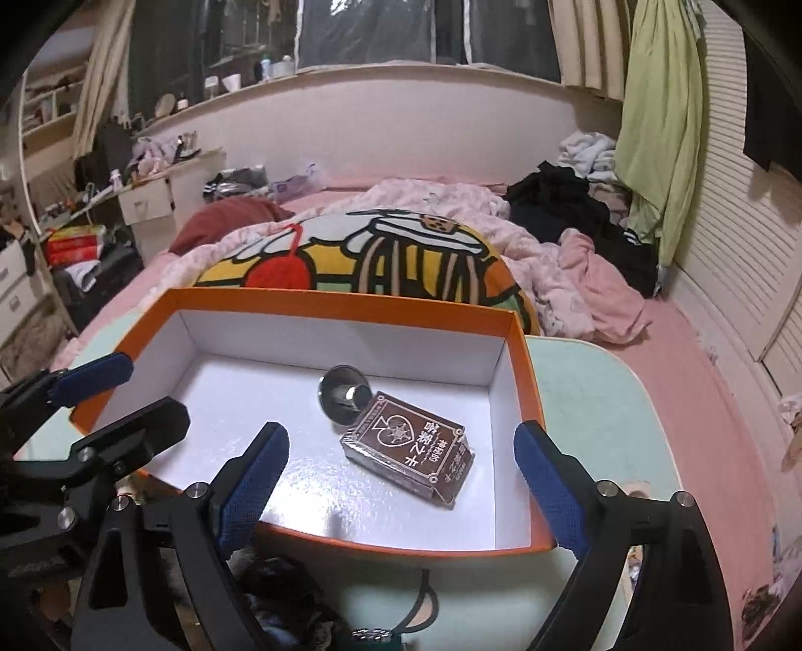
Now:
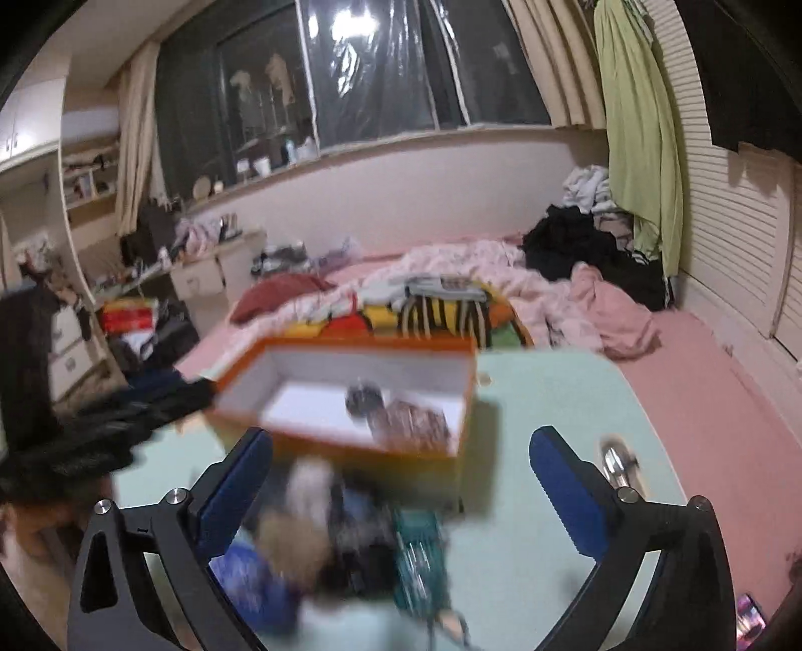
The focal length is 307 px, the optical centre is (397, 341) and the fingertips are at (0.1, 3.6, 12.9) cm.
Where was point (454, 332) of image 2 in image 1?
[433, 293]
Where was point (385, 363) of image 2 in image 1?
[334, 336]
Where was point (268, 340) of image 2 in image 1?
[178, 291]
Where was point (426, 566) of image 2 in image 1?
out of view
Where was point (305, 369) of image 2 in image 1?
[226, 336]
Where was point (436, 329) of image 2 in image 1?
[409, 286]
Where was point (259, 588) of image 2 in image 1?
out of view
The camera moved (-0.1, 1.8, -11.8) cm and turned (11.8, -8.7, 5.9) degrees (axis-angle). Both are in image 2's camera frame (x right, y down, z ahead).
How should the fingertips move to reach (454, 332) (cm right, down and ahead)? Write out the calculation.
In image 1: (433, 293)
Lens distortion: small
With the camera's turn undone = (433, 293) rotated by (-11.8, 8.7, -5.9) degrees = (479, 350)
Disparity in x = 479 - 454 = 25 px
Pixels from centre = 479 - 397 = 82 px
Depth = (focal length * move right - pixels from centre * move ahead) / disparity = (307 * (-0.1) - 82 * (-11.8)) / 25 = (-30.7 - (-967.6)) / 25 = 936.9 / 25 = 37.5 cm
Right of the camera = (x - centre x) * depth / focal length = (454 - 397) * 37.5 / 307 = 7.0 cm
Down from the camera = (y - centre y) * depth / focal length = (332 - 341) * 37.5 / 307 = -1.1 cm
From the fingertips = (right, down, depth) - fingertips = (7.0, -1.1, 37.5) - (0.1, 3.6, 12.9) = (6.9, -4.7, 24.6) cm
Would the fingertips close on that exact spot? no
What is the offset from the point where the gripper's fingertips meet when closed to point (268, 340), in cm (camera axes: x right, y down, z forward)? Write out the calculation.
In image 1: (178, 291)
Lens distortion: too large to triangulate
Depth ≈ 33.3 cm
Right of the camera ≈ -14.9 cm
Down from the camera ≈ -0.1 cm
From the fingertips = (right, down, depth) - fingertips = (-14.9, -0.1, 33.3) - (0.1, 3.6, 12.9) = (-15.0, -3.7, 20.4) cm
Would the fingertips close on that exact spot? no
